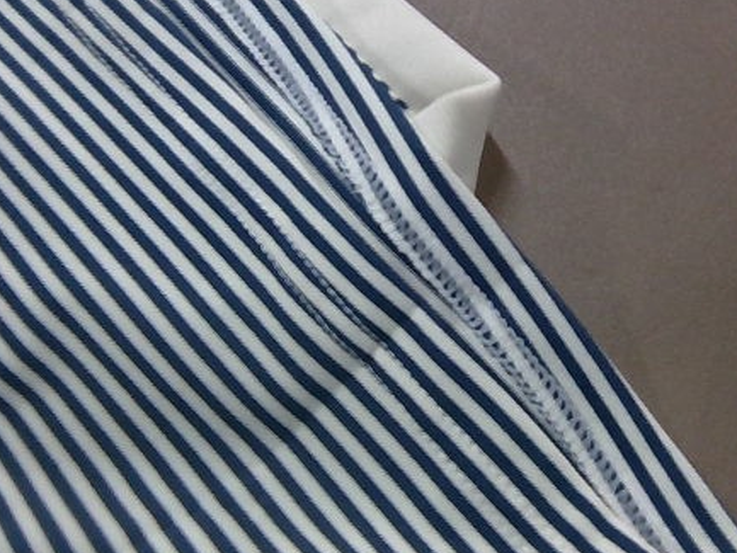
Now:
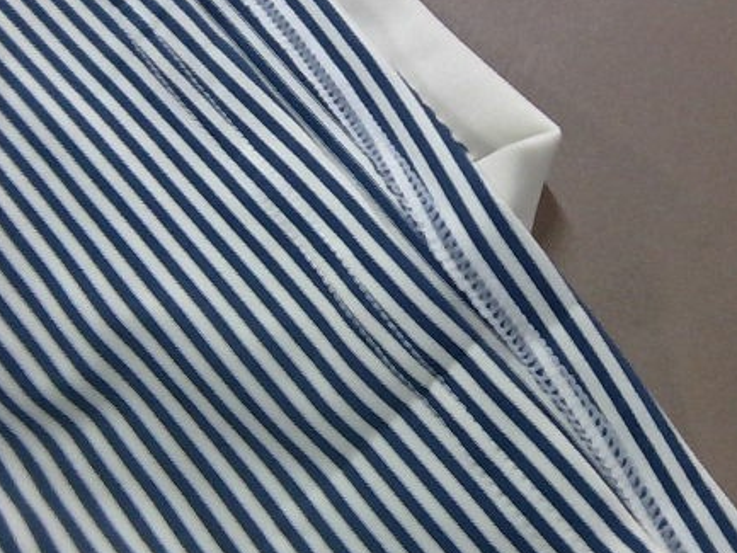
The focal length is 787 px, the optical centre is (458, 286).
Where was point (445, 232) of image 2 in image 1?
[383, 193]
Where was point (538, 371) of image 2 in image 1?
[485, 334]
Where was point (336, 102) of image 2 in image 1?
[271, 65]
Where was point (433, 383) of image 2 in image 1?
[376, 350]
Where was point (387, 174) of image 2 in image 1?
[323, 136]
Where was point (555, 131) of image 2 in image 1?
[496, 82]
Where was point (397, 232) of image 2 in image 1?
[335, 195]
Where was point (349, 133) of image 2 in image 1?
[285, 96]
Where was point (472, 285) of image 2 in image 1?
[412, 246]
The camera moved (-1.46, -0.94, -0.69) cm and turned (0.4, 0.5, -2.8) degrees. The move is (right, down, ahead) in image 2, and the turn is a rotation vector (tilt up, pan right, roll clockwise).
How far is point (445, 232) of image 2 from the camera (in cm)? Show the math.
Same point in image 1: (383, 193)
Lens distortion: small
Without the rotation = (383, 193) rotated by (-0.4, -0.5, 2.8) degrees = (381, 195)
Parallax in x = 381 - 445 = -64 px
Pixels from centre = 381 - 458 = -77 px
Depth = (focal length × move right - pixels from centre × move ahead) / parallax = (787 × (-1.46) - (-77) × (-0.69)) / (-64) = (-1149.02 - 53.13) / (-64) = -1202.15 / (-64) = 18.8 cm
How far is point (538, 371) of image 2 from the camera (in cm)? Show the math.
Same point in image 1: (485, 334)
Lens distortion: small
Without the rotation = (485, 334) rotated by (-0.4, -0.5, 2.8) degrees = (476, 341)
Parallax in x = 476 - 538 = -62 px
Pixels from centre = 476 - 458 = 18 px
Depth = (focal length × move right - pixels from centre × move ahead) / parallax = (787 × (-1.46) - 18 × (-0.69)) / (-62) = (-1149.02 - (-12.42)) / (-62) = -1136.6 / (-62) = 18.3 cm
